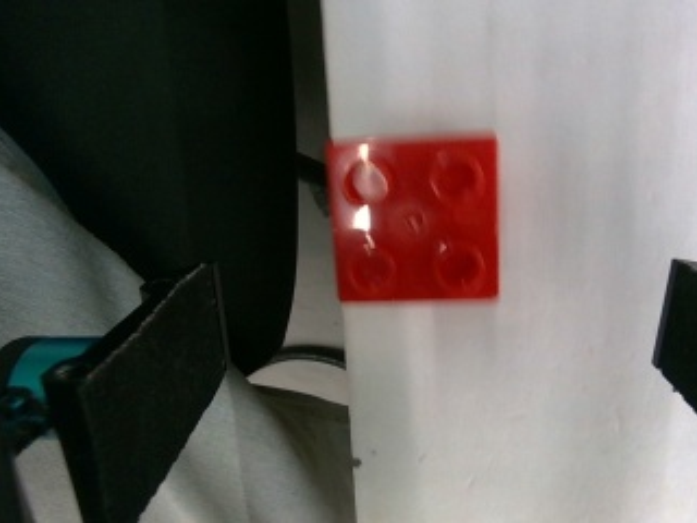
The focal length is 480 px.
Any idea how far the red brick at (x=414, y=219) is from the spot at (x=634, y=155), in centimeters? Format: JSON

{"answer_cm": 7.1}

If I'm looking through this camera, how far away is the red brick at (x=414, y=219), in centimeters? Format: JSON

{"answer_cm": 8.7}

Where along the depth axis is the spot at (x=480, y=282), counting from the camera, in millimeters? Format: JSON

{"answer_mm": 88}

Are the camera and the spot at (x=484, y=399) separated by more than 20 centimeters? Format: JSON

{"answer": false}

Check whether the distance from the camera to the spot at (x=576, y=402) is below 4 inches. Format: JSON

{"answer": false}

